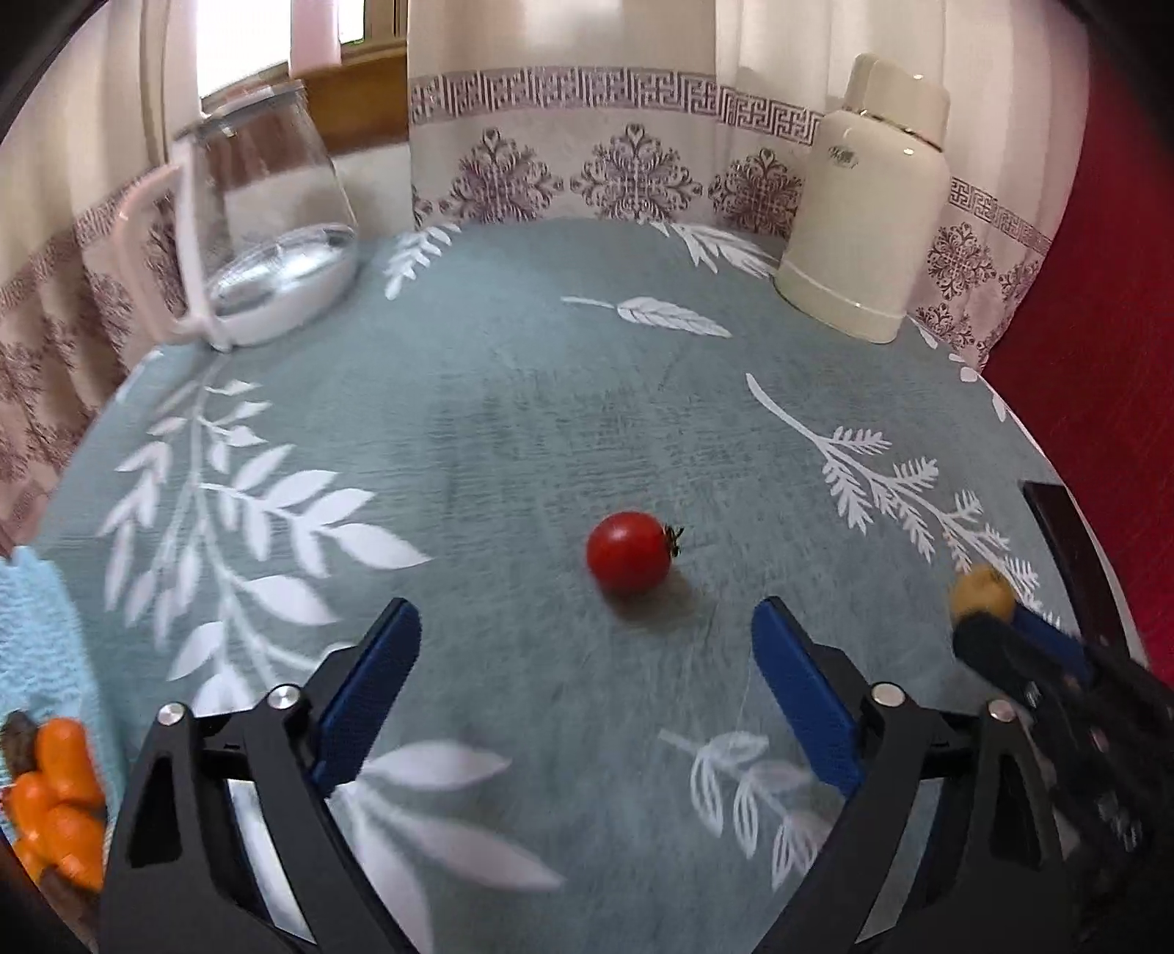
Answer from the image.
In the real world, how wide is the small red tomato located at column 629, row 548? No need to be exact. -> The real-world width of the small red tomato located at column 629, row 548 is close to 30 millimetres.
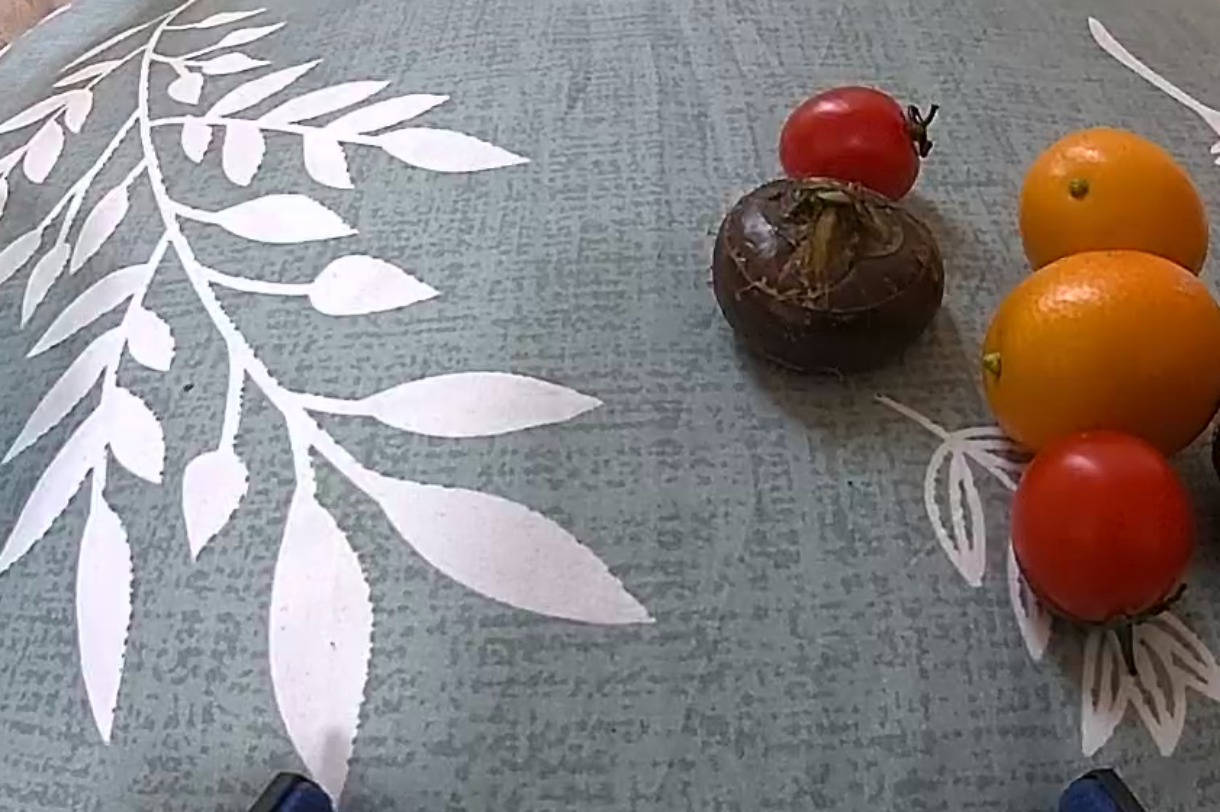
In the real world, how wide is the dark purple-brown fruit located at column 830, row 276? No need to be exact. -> The real-world width of the dark purple-brown fruit located at column 830, row 276 is close to 40 millimetres.
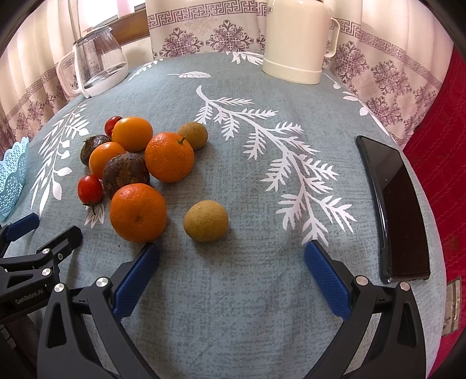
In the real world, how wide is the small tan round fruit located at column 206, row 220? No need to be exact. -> The real-world width of the small tan round fruit located at column 206, row 220 is close to 27 millimetres.
